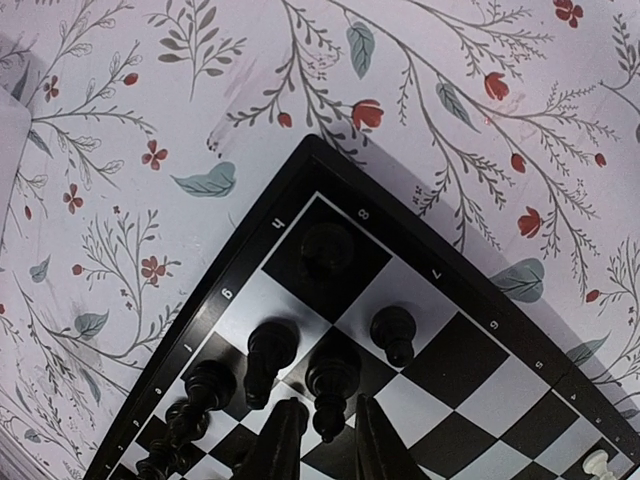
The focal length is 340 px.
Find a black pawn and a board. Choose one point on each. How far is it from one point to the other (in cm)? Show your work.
Black pawn: at (394, 324), depth ≈ 10.7 cm
Board: at (490, 404), depth ≈ 11.7 cm
Offset in the image plane ≈ 6.1 cm
Depth offset = 11.7 - 10.7 = 1.0 cm
Total distance = √(offset in the image plane² + depth offset²) = √(6.1² + 1.0²) = 6.2 cm
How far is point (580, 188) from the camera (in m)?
0.114
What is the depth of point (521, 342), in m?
0.112
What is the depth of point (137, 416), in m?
0.135
